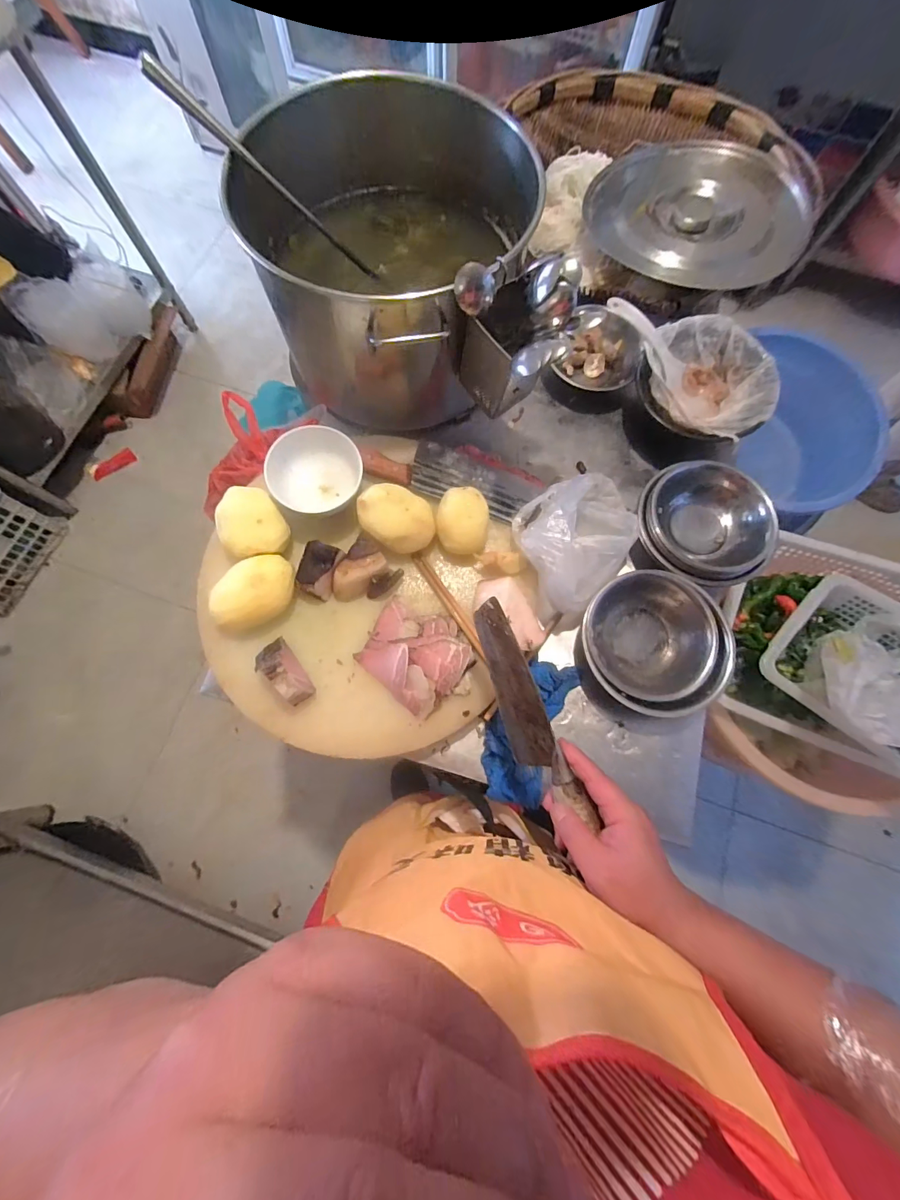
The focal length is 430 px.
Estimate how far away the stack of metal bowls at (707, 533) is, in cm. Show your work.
Endpoints: (638, 524), (778, 524)
Actual span ≈ 17.7 cm
Span in the image = 778 - 638 = 140 px
Distance from the camera = focal length * actual span / span in the image = 430 * 17.7 / 140 = 54.4 cm
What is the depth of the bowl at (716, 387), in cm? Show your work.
Endpoints: (625, 395), (780, 395)
Actual span ≈ 21.5 cm
Span in the image = 780 - 625 = 155 px
Distance from the camera = focal length * actual span / span in the image = 430 * 21.5 / 155 = 59.6 cm
